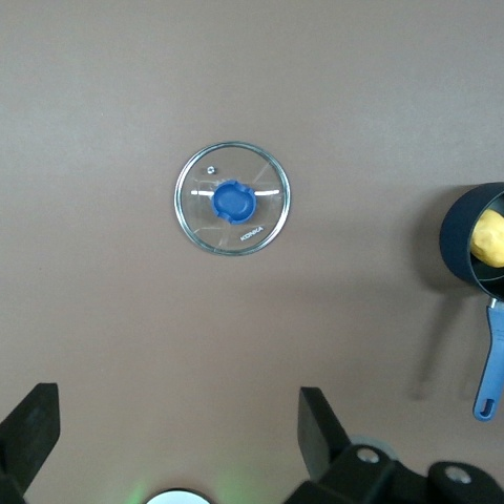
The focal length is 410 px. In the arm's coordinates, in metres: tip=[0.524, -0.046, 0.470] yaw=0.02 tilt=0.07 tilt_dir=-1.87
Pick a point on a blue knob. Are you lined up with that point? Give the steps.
Blue knob: at (233, 202)
Spot straight below the gripper: (205, 249)
Offset right in the image ≈ 0.041 m
Offset up in the image ≈ 0.074 m
Image right, in the arm's axes = (cos(yaw), sin(yaw)) = (cos(0.02), sin(0.02)) = (1.000, 0.020)
Image up, in the arm's axes = (-sin(yaw), cos(yaw)) = (-0.020, 1.000)
Move = offset right * image right + offset up * image up = 0.041 * (1.000, 0.020) + 0.074 * (-0.020, 1.000) = (0.040, 0.075) m
Goal = tip + move = (0.524, -0.046) + (0.040, 0.075) = (0.564, 0.029) m
Distance to move = sqrt(0.040^2 + 0.075^2) = 0.085 m
Lined up (within 0.02 m)? 0.085 >= 0.02, so no
